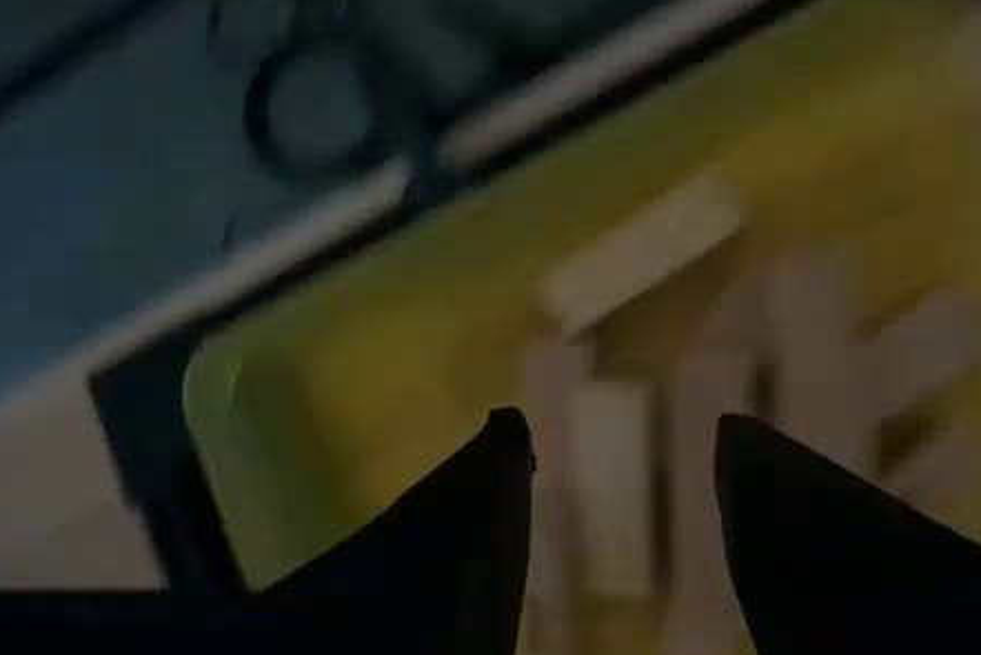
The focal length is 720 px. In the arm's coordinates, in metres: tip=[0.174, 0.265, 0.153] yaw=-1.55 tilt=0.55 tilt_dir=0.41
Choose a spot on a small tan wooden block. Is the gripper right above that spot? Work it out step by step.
Small tan wooden block: at (711, 385)
Spot straight below the gripper: (688, 447)
Offset right in the picture: about 0.008 m
Offset up in the picture: about 0.020 m
Picture right, in the arm's axes = (cos(yaw), sin(yaw)) = (cos(-1.55), sin(-1.55)) = (0.021, -1.000)
Picture up, in the arm's axes = (-sin(yaw), cos(yaw)) = (1.000, 0.021)
Move = offset right * picture right + offset up * picture up = 0.008 * (0.021, -1.000) + 0.020 * (1.000, 0.021) = (0.020, -0.008) m
Target = tip + move = (0.174, 0.265) + (0.020, -0.008) = (0.194, 0.257) m
Distance to move = sqrt(0.020^2 + (-0.008)^2) = 0.022 m
Lined up (within 0.02 m)? 0.022 >= 0.02, so no
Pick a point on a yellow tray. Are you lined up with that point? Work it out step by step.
Yellow tray: at (347, 385)
Spot straight below the gripper: (688, 447)
Offset right in the picture: about -0.137 m
Offset up in the picture: about 0.025 m
Picture right, in the arm's axes = (cos(yaw), sin(yaw)) = (cos(-1.55), sin(-1.55)) = (0.021, -1.000)
Picture up, in the arm's axes = (-sin(yaw), cos(yaw)) = (1.000, 0.021)
Move = offset right * picture right + offset up * picture up = -0.137 * (0.021, -1.000) + 0.025 * (1.000, 0.021) = (0.022, 0.138) m
Target = tip + move = (0.174, 0.265) + (0.022, 0.138) = (0.196, 0.403) m
Distance to move = sqrt(0.022^2 + 0.138^2) = 0.140 m
Lined up (within 0.02 m)? 0.140 >= 0.02, so no
